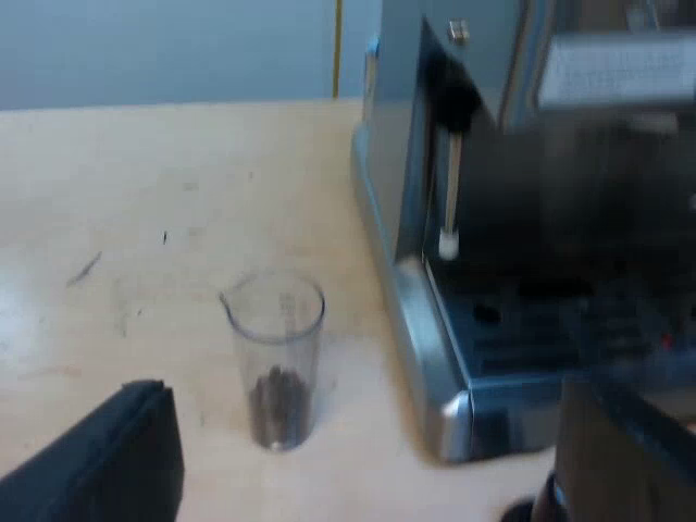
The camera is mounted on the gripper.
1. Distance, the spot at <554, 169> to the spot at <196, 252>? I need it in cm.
28.5 cm
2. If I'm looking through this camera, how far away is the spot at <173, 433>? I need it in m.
0.114 m
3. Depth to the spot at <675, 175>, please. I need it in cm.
45.6 cm
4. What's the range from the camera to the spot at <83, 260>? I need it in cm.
52.6 cm
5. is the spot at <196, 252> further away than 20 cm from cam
yes
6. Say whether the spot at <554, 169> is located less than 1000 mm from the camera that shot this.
yes
